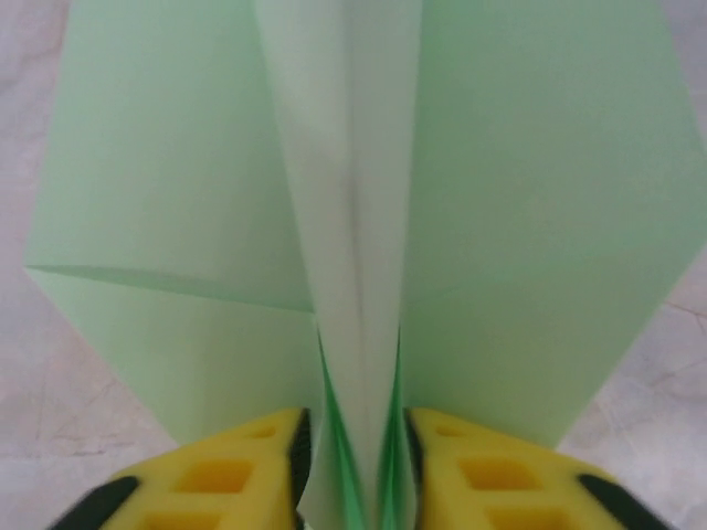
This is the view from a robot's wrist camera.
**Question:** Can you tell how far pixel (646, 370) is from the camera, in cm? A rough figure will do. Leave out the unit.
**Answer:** 9

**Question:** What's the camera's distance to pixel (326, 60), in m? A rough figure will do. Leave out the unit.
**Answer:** 0.09

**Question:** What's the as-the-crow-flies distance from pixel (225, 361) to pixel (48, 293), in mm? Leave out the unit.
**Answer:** 43

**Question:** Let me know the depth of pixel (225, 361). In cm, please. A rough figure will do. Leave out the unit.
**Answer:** 11

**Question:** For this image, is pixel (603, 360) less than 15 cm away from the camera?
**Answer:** Yes

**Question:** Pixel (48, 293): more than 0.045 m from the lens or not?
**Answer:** Yes

